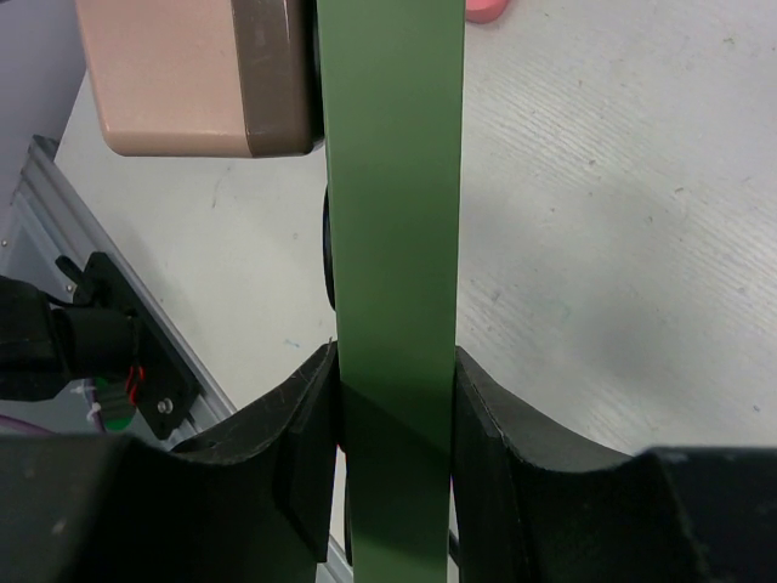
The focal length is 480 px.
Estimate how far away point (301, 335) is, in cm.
35.3
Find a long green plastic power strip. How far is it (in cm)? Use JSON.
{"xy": [392, 54], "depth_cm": 9.0}
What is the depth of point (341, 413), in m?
0.125
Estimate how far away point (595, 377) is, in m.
0.250
